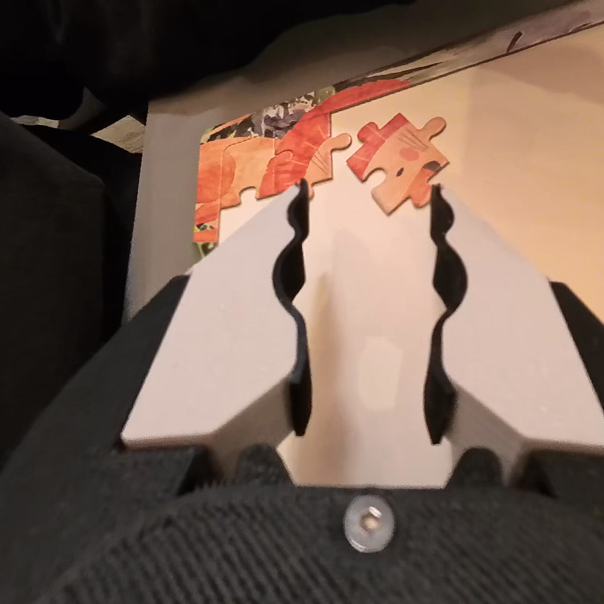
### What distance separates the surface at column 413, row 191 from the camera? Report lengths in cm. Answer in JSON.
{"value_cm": 15.9}

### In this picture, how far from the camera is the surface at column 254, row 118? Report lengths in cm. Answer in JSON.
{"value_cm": 21.4}

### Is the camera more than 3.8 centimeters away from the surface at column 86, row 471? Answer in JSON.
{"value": true}

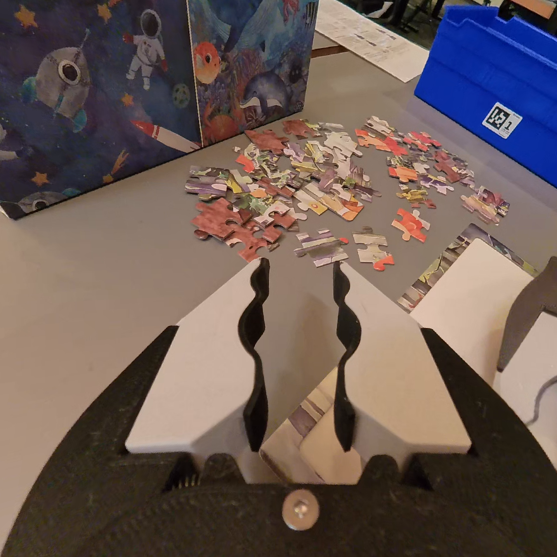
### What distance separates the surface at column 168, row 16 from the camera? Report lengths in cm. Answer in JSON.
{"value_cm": 21.8}

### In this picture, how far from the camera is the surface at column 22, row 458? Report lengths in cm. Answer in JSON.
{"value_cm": 13.9}

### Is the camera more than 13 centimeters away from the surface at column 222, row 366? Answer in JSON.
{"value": false}

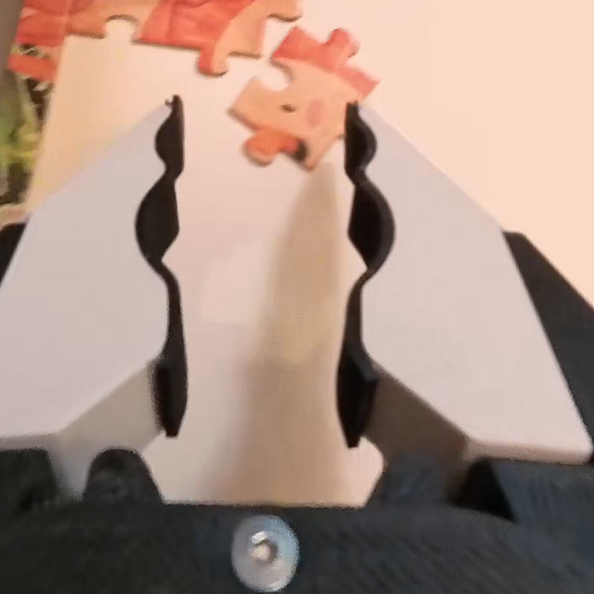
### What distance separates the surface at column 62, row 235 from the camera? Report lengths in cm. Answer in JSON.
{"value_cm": 8.8}

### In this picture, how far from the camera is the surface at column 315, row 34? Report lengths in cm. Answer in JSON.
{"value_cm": 16.2}

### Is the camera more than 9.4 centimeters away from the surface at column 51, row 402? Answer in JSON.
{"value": false}

